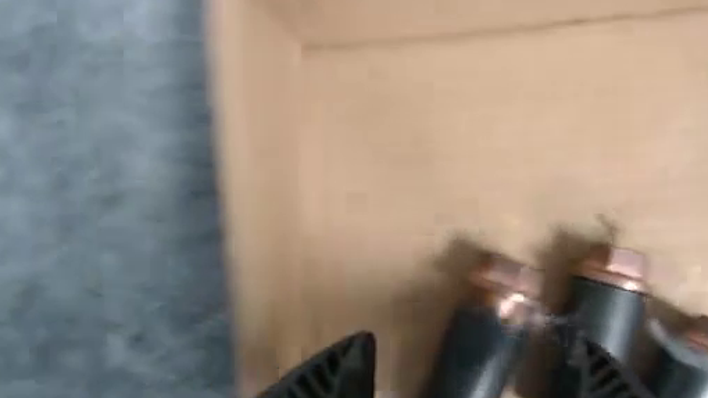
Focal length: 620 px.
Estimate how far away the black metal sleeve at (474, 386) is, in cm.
14.6
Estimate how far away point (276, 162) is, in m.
0.143
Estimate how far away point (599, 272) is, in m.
0.143
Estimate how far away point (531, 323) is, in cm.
14.7
